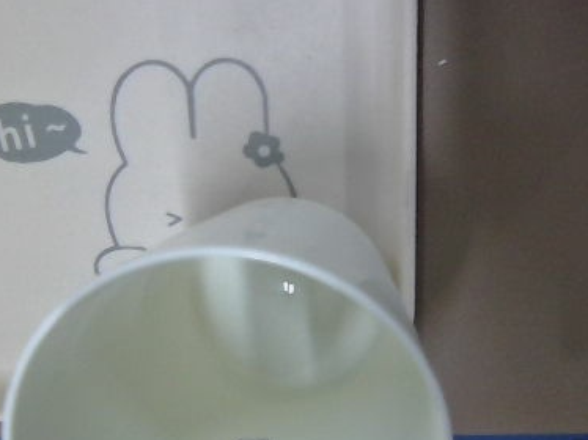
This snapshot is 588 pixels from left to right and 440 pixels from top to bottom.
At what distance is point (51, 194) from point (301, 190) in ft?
0.23

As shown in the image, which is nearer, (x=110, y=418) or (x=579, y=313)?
(x=110, y=418)

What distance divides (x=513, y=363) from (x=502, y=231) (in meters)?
0.04

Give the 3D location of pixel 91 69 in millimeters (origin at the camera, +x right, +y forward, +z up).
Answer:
(-52, 197, 39)

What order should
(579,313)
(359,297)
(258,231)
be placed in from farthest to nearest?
(579,313), (258,231), (359,297)

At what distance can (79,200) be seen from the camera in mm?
207

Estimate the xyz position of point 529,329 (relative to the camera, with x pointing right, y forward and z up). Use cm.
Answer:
(6.7, 20.2, -3.1)

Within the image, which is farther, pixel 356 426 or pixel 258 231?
pixel 356 426

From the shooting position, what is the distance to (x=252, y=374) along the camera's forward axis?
214mm

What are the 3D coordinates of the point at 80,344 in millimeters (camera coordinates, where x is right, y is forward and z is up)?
(-41, 145, -24)

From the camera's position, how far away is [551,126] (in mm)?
187

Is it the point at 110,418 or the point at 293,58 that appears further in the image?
the point at 293,58

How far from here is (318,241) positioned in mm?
158

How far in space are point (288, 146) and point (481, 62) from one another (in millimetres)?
56

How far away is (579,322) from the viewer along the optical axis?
200 millimetres

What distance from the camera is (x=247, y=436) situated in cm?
19.1

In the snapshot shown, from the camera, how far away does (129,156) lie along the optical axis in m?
0.20

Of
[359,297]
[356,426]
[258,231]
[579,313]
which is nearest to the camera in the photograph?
[359,297]

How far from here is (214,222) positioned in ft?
0.62

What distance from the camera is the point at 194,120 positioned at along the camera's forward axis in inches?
7.76

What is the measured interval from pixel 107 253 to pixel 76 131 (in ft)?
0.11

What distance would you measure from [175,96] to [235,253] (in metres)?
0.09

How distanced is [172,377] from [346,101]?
0.09 meters
